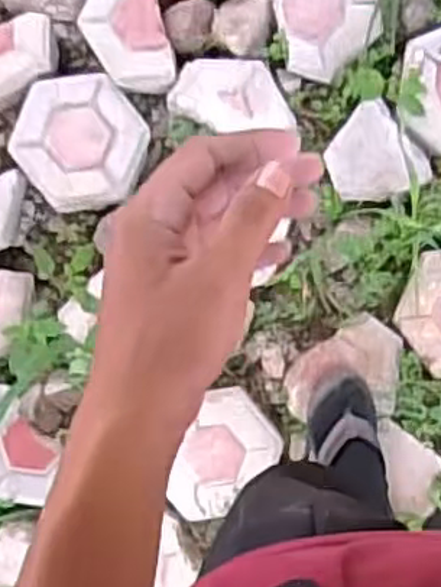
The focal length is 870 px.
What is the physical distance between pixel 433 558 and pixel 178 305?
205 millimetres

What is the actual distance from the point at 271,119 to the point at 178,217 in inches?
42.86

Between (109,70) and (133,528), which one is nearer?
(133,528)

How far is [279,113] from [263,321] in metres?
0.330

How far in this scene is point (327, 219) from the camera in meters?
1.393

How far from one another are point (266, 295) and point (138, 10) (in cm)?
48.3

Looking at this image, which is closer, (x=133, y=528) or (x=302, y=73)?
(x=133, y=528)

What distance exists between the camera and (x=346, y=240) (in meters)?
1.366

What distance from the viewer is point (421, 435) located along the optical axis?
1330mm

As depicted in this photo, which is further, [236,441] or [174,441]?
[236,441]

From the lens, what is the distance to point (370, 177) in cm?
136.5

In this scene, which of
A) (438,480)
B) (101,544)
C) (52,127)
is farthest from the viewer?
(52,127)

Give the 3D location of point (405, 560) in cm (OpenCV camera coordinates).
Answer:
(9.6, 13.9, 43.4)

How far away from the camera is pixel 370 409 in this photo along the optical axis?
1.332 metres

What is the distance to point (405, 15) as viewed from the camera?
1383 mm

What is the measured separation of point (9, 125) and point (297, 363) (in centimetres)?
62.2

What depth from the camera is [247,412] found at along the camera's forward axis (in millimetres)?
1371

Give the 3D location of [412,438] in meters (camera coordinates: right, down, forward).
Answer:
(0.303, 0.228, 1.333)

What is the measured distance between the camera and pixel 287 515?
577 millimetres

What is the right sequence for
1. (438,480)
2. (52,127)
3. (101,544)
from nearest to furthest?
(101,544) → (438,480) → (52,127)

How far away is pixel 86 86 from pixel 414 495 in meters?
0.826

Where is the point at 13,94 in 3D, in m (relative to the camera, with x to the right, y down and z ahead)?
(-0.324, -0.309, 1.488)

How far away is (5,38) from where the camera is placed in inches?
58.60
